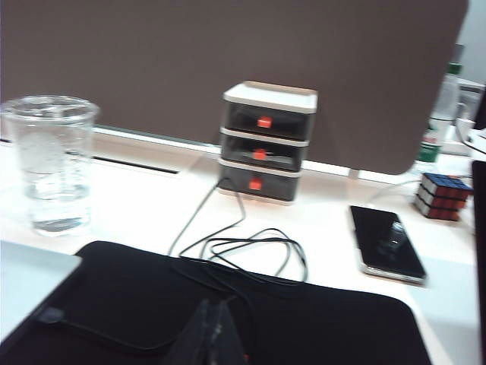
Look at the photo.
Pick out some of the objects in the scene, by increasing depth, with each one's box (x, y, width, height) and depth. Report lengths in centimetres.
- black cable: [36, 307, 142, 46], 28.1 cm
- silver laptop: [0, 241, 81, 104], 31.1 cm
- black desk mat: [0, 241, 431, 124], 32.3 cm
- clear glass of water: [2, 96, 97, 140], 34.6 cm
- black cable: [208, 237, 100, 49], 44.3 cm
- black smartphone: [350, 206, 76, 78], 44.5 cm
- small drawer organizer: [219, 81, 98, 121], 50.0 cm
- rubik's cube: [414, 173, 58, 48], 53.8 cm
- plastic bottle: [414, 63, 48, 110], 72.5 cm

